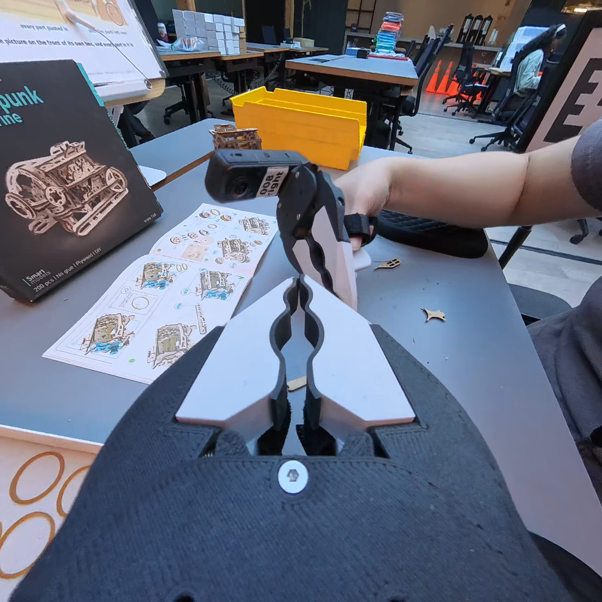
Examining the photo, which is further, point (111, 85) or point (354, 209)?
point (111, 85)

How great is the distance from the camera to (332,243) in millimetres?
222

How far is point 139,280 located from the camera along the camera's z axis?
0.287 m

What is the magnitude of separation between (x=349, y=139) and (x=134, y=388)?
579 mm

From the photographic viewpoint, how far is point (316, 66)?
142.8cm

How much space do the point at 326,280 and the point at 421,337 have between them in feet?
0.423

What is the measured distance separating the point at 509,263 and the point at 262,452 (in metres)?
2.148

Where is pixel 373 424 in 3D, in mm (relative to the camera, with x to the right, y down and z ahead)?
(18, 31, 63)

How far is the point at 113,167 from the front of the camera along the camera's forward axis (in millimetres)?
306

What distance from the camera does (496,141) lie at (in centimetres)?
402.3

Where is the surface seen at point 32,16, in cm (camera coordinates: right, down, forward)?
(-29.2, -30.9, 27.4)

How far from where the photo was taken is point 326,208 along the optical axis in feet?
0.749

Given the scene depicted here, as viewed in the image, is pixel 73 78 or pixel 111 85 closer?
pixel 73 78

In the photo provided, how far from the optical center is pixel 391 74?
143.2cm

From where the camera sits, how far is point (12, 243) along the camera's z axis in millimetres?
232

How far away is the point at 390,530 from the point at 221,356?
2.39 inches

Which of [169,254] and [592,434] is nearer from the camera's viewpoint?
[592,434]
